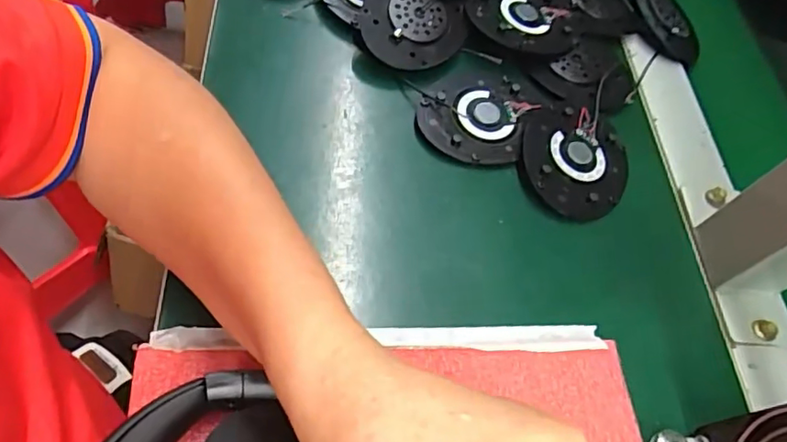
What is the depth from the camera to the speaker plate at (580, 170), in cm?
34.7
